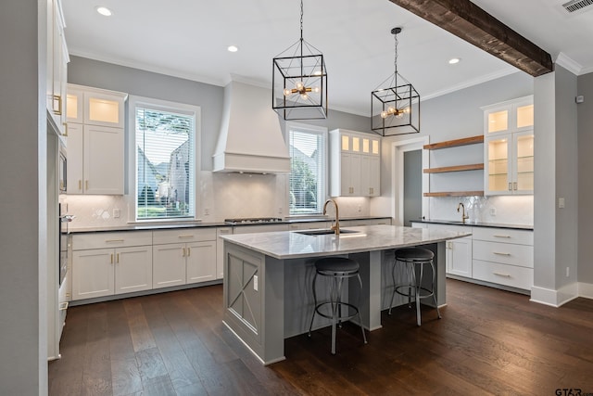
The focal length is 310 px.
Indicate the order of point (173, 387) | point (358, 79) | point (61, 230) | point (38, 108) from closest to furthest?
point (38, 108) < point (173, 387) < point (61, 230) < point (358, 79)

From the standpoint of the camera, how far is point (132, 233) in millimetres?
4004

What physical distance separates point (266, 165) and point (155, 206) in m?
1.82

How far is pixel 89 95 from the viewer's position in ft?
12.9

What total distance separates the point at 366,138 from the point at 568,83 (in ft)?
10.9

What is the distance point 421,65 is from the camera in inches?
179

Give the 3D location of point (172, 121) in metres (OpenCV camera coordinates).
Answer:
(-1.94, -1.21, 4.88)

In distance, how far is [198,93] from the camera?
5004 millimetres

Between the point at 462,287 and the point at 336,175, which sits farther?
the point at 336,175

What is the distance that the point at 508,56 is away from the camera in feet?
11.5

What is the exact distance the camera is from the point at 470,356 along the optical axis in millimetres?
2525

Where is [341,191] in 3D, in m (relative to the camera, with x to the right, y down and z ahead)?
(0.90, -0.13, 6.25)

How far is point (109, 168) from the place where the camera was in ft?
13.4

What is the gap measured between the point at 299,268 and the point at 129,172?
3067 mm

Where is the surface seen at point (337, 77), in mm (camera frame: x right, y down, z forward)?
(668, -1953, 5039)

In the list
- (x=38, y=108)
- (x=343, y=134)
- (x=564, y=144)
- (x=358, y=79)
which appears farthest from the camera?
(x=343, y=134)

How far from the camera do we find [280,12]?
127 inches

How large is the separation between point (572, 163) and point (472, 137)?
4.31ft

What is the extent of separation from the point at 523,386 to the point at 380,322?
124 centimetres

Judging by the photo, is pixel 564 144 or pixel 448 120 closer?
pixel 564 144

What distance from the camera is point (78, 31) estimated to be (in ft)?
11.9

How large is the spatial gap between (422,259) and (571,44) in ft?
10.2

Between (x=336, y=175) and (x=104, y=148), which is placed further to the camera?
(x=336, y=175)
